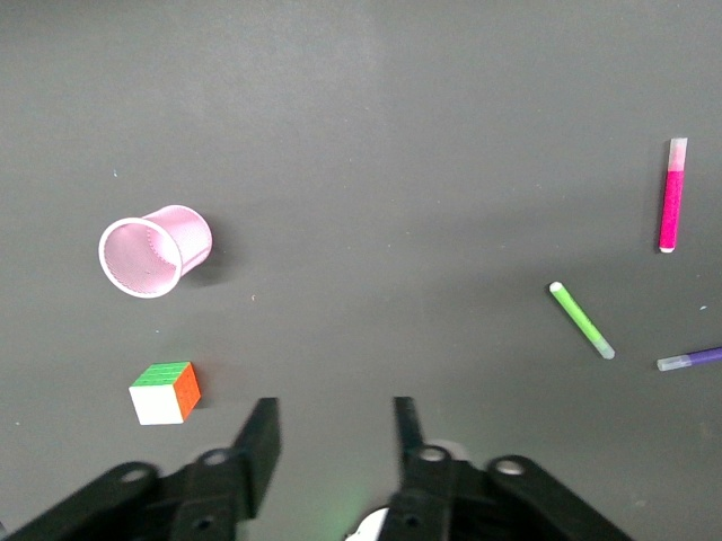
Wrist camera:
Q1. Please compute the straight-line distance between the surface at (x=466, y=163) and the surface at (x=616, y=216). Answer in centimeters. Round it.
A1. 19 centimeters.

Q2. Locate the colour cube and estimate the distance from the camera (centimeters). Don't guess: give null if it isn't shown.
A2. (x=165, y=392), 57 centimeters

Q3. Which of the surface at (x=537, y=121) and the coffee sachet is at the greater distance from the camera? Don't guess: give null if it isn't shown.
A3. null

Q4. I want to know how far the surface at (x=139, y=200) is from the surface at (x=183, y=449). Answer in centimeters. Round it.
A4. 38 centimeters.

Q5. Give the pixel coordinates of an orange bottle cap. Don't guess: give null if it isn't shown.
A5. null

